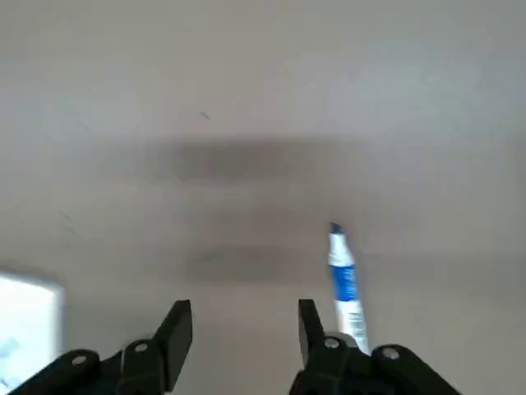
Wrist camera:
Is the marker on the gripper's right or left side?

right

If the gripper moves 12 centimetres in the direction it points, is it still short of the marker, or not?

nope

